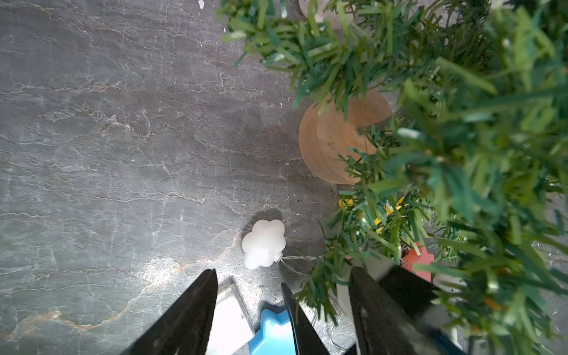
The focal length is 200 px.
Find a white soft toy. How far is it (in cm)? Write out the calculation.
Pixel: (265, 240)
Edge pixels: (261, 219), (265, 266)
Apparent size = √((265 − 261)² + (266 − 219)²) = 47 px
True size ≈ 5.0 cm
Distance = focal length × true size / apparent size = 200 × 5.0 / 47 = 21.3 cm
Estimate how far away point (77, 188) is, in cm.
17.9
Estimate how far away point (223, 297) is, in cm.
21.2
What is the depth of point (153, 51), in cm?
20.4
